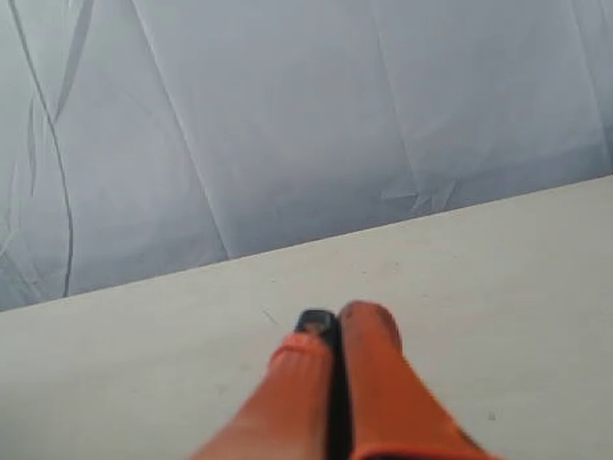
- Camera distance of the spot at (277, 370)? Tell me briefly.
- Close to 0.092 meters.
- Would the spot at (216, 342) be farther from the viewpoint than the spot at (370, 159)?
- No
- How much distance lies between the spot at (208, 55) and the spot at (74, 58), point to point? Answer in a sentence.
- They're about 0.139 meters apart.
